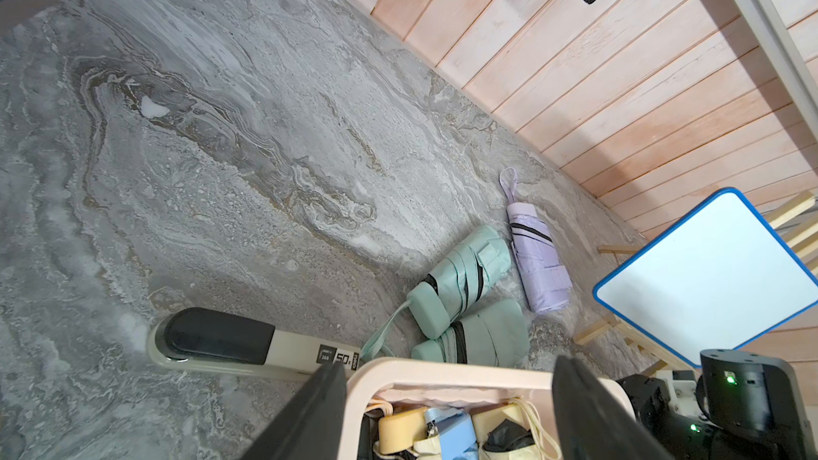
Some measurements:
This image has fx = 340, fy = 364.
What lateral offset separates the cream-and-black bar located at (x=211, y=337) from the gripper's fingertips? Give it in inches. Answer: left 6.2
How far ahead of the fingertips, in the direction they point, is the cream-and-black bar located at (x=211, y=337)? Give it in inches. Digits only. Answer: 3.6
